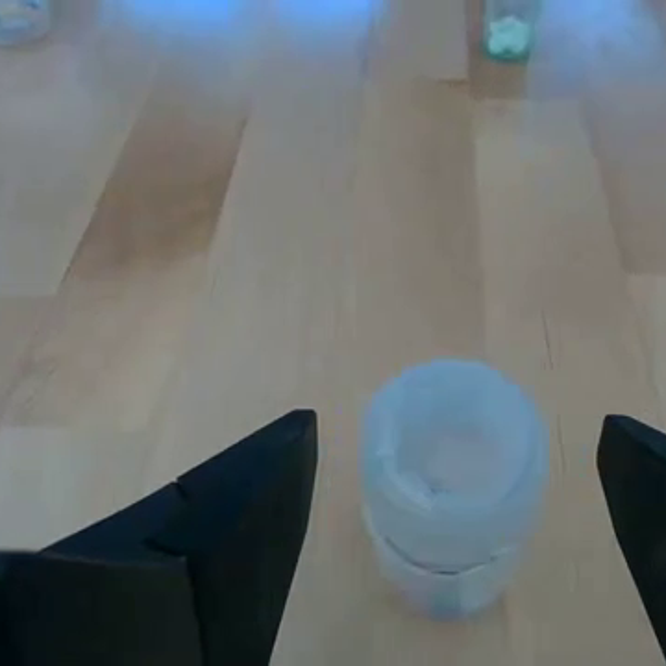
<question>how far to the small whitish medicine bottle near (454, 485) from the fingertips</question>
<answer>0.5 inches</answer>
